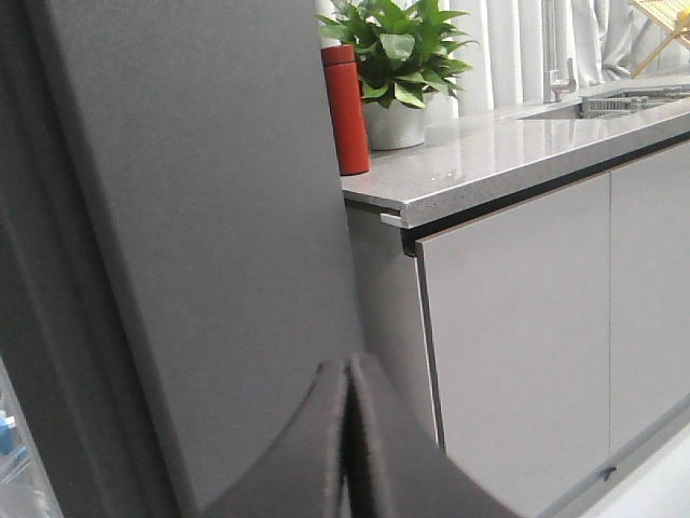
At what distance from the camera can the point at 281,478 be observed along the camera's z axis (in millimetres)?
71

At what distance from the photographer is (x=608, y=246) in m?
1.06

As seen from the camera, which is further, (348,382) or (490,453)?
(490,453)

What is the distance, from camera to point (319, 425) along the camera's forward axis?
0.277 feet

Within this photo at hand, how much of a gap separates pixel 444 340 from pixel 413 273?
0.402 ft

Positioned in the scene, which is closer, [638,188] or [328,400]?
[328,400]

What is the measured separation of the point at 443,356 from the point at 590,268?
400mm

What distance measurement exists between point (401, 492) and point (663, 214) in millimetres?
1283

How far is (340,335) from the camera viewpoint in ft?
2.33

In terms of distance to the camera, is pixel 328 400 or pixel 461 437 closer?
pixel 328 400

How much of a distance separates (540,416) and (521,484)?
5.42 inches

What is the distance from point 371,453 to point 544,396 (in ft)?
3.47

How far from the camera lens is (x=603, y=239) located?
104.9cm

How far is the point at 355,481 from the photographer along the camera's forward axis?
8.3cm

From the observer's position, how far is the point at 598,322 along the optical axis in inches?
43.55

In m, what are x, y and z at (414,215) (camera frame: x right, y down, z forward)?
(0.096, -0.048, 0.772)

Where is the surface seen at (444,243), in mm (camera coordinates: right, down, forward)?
(145, -7, 803)

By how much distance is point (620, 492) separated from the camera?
1371 mm

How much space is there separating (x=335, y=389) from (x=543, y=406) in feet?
3.46

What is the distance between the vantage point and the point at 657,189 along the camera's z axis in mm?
1116

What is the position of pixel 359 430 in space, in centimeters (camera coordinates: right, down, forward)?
(0.2, 3.0, 8.8)
